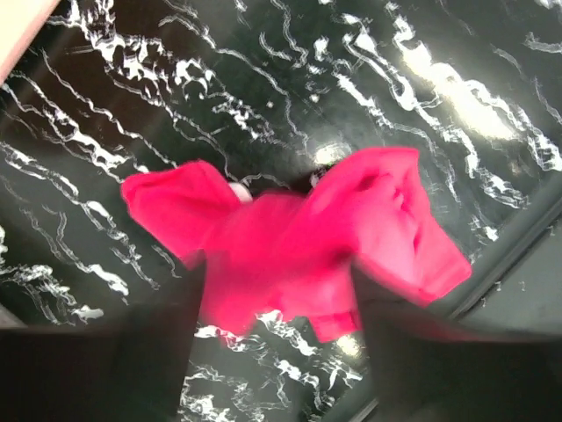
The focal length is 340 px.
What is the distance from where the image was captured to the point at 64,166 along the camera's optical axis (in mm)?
382

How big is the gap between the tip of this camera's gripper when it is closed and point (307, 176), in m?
0.24

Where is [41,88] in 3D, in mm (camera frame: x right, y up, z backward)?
(-265, 138, -373)

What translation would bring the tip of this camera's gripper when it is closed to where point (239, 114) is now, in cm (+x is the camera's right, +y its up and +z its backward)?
(-4.5, 12.8, -22.5)

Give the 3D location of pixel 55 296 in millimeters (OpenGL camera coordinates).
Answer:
(-266, -97, -398)

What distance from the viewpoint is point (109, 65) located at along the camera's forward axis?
37.0cm

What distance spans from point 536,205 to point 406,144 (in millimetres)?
166

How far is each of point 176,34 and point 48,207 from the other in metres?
0.24

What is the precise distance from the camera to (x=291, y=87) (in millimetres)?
371

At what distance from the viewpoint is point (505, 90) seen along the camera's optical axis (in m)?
0.37

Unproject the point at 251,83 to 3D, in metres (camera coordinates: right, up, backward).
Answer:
(-0.033, 0.141, -0.371)

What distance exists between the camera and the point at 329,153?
37.9 cm

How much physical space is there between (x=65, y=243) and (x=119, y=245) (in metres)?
0.06

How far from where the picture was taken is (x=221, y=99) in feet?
1.22

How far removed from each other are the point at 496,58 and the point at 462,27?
50 millimetres

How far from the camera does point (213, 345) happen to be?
0.40 m

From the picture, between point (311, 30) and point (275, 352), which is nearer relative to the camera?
point (311, 30)

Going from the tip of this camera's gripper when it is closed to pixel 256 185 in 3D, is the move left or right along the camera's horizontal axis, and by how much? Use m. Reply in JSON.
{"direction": "left", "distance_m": 0.027}

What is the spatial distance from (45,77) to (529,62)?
52.8cm

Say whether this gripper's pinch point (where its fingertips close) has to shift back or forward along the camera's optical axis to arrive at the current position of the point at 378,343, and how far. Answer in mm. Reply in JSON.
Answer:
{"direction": "back", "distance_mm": 47}

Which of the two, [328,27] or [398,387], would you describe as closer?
[398,387]

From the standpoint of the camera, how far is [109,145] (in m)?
0.38

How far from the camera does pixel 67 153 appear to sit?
380 mm

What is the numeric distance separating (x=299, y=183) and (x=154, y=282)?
0.29 meters
